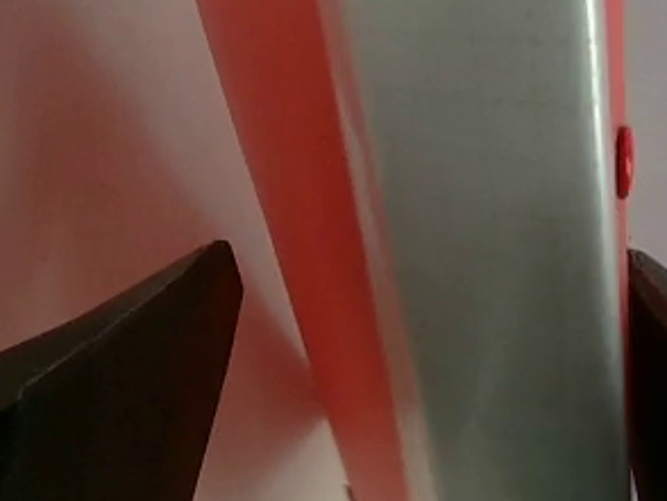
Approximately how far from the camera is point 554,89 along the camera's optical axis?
0.085 m

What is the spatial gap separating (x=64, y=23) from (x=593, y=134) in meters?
0.239

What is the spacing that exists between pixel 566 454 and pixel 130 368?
5.1 cm

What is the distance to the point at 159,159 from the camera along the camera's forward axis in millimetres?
316

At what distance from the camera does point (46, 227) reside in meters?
0.281

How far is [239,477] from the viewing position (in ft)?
1.095

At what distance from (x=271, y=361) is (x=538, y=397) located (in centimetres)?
25.6

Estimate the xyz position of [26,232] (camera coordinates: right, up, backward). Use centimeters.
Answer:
(-8.9, 0.6, -27.5)

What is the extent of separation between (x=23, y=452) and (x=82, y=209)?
0.714 ft

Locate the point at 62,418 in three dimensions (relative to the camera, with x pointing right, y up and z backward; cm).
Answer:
(-2.5, -1.6, -8.9)

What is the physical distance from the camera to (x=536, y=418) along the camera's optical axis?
0.102 m

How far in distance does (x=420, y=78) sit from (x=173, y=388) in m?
0.056

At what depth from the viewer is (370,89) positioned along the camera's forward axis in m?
0.091

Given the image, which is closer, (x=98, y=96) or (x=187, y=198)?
(x=98, y=96)

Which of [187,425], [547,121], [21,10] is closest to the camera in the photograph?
[547,121]

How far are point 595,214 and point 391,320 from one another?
1.07 inches

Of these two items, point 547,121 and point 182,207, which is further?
point 182,207

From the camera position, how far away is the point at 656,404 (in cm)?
10.9

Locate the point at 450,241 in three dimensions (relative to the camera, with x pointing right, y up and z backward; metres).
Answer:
(0.013, 0.001, -0.096)

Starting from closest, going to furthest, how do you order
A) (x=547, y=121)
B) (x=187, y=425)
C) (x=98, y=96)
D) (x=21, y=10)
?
(x=547, y=121), (x=187, y=425), (x=21, y=10), (x=98, y=96)

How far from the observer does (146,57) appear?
0.315 m

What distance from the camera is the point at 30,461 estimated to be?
0.084m

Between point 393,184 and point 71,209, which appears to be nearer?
point 393,184
